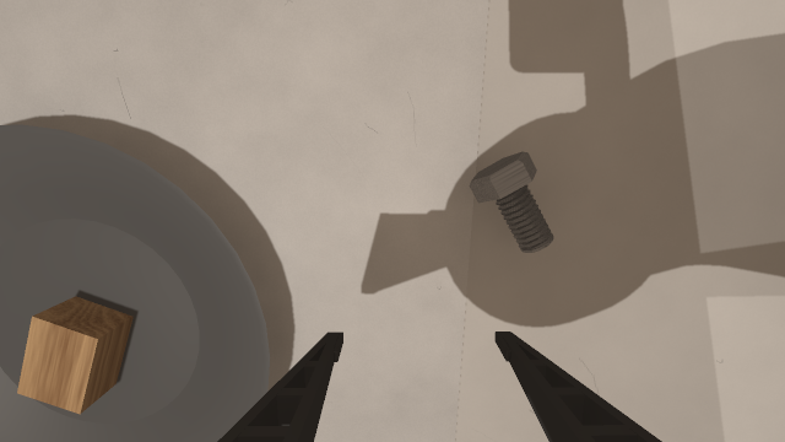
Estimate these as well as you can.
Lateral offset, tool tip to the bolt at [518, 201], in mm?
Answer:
43 millimetres right.
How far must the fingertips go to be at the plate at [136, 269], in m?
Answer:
0.144 metres.
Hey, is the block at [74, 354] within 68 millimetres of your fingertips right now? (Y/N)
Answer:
N.
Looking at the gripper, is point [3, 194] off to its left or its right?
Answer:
Left.
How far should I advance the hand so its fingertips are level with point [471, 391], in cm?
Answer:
3.9 centimetres.
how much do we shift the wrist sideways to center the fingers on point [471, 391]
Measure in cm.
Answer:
3.2 centimetres right.
